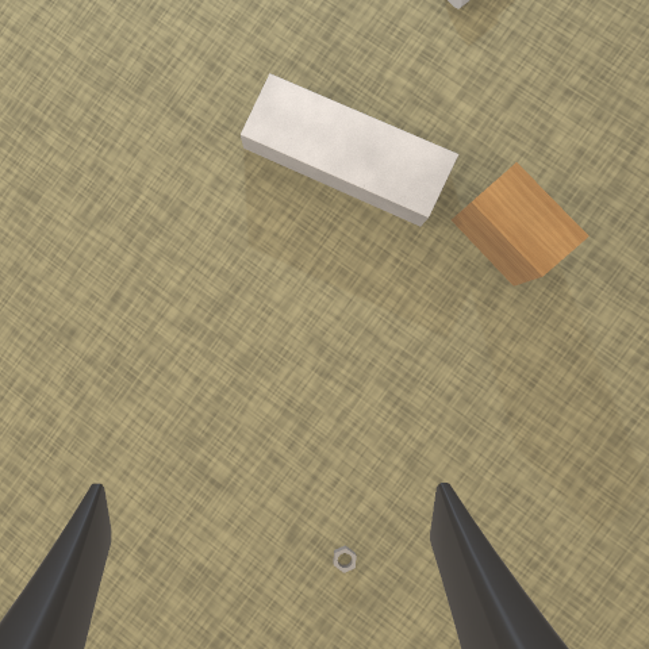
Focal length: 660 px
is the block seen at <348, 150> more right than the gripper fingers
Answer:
Yep.
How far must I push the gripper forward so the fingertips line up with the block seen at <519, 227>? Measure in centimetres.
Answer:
24.0
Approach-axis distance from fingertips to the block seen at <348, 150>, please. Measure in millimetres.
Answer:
289
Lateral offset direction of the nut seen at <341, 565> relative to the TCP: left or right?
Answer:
right
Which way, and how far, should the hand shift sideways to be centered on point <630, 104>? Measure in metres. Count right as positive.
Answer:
0.223
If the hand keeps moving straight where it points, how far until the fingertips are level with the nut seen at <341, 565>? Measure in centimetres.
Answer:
18.0
